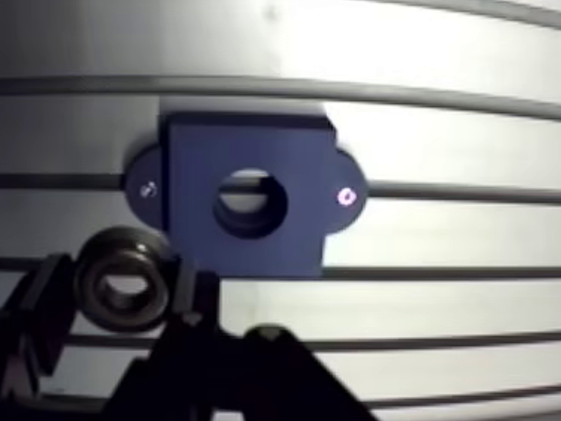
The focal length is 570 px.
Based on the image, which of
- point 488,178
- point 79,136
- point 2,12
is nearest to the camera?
point 2,12

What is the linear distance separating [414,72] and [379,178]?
57 mm

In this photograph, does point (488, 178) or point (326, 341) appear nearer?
point (488, 178)

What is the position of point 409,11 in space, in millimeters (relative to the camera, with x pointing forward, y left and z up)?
(257, -63, 95)

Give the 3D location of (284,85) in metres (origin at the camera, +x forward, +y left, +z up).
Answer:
(0.271, -0.002, 0.060)

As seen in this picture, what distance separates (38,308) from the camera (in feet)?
0.44

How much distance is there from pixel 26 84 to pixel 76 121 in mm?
33

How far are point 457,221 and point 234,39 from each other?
155 millimetres

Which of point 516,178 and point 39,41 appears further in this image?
point 516,178

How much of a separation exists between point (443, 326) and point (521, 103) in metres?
0.14

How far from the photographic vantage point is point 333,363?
0.34 m

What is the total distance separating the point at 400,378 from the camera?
35.1cm

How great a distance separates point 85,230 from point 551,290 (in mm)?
283

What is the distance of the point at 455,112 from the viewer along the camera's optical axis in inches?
11.06

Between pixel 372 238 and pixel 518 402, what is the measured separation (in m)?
0.19

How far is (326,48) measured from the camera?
0.26 metres

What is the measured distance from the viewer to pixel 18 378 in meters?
0.12

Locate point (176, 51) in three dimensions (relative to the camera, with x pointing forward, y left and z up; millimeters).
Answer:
(254, 47, 74)

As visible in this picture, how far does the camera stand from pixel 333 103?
27.3cm

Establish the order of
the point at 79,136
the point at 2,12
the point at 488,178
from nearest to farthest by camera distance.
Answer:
the point at 2,12, the point at 79,136, the point at 488,178

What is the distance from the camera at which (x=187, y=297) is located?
0.485 ft

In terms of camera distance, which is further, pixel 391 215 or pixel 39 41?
pixel 391 215

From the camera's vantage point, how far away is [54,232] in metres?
0.29
